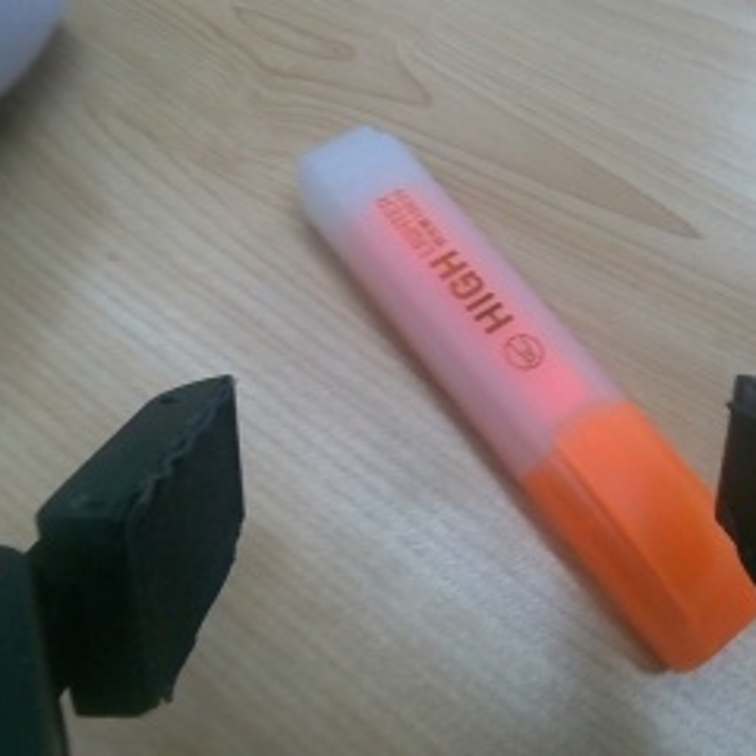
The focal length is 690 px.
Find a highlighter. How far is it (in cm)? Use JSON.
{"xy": [625, 502], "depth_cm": 11.1}
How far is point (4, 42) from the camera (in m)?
0.140
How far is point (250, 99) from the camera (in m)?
0.167
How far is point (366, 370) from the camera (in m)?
0.135
